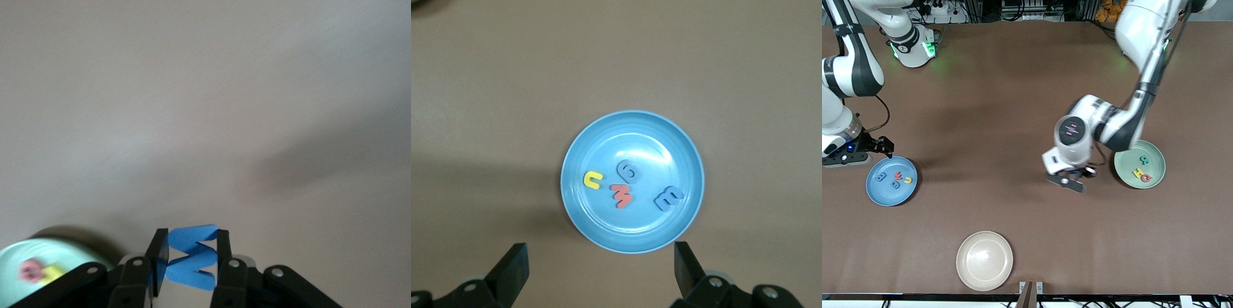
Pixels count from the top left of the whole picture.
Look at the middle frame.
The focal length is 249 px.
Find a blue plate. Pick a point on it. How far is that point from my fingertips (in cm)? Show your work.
Where the fingertips would meet: at (601, 245), depth ≈ 16.4 cm
Blue plate: at (680, 155), depth ≈ 36.0 cm
Ahead = object depth - fingertip depth = 36.0 - 16.4 = 19.6 cm
Right of the fingertips ≈ 10.2 cm
Down from the fingertips ≈ -6.0 cm
Distance = sqrt(ahead^2 + right^2 + down^2) = sqrt(19.6^2 + 10.2^2 + (-6.0)^2) = 22.9 cm
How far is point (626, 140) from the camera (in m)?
0.360
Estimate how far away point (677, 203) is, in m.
0.361
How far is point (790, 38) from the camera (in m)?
0.377
